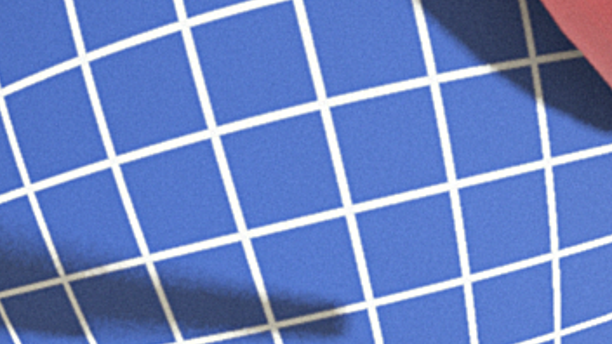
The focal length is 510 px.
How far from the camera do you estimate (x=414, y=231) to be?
13.5 centimetres

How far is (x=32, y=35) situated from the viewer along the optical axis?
0.398 ft

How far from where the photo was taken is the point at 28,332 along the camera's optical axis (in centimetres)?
14.1

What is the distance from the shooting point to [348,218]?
0.134 m

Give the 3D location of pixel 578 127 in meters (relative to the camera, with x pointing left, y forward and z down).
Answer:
(-0.076, 0.128, -0.014)

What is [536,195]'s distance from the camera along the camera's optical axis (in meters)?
0.132

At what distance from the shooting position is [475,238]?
0.135m

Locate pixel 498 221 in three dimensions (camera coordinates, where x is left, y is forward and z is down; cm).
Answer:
(-5.3, 13.4, 1.3)

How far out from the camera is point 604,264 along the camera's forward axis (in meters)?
0.138

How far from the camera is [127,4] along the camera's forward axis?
0.120 m

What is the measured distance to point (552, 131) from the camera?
128 millimetres
